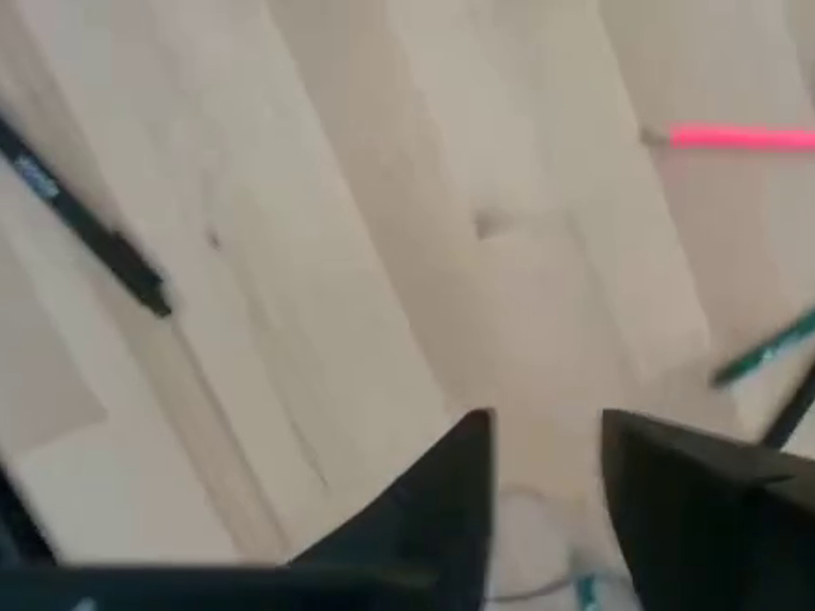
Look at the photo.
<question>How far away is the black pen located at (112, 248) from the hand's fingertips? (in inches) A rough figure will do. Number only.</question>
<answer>9</answer>
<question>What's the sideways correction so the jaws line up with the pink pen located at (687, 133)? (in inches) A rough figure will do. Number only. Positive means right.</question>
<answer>3</answer>
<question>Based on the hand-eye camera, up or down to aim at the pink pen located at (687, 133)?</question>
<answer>up</answer>
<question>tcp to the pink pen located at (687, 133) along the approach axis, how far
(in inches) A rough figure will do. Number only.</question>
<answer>9</answer>
